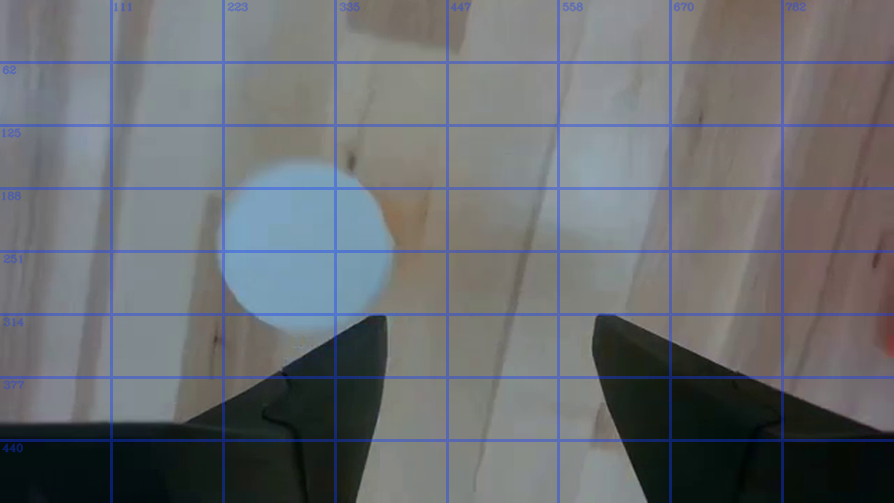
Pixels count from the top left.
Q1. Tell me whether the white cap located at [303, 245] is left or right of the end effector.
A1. Left

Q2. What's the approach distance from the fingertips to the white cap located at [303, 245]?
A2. 0.6 inches

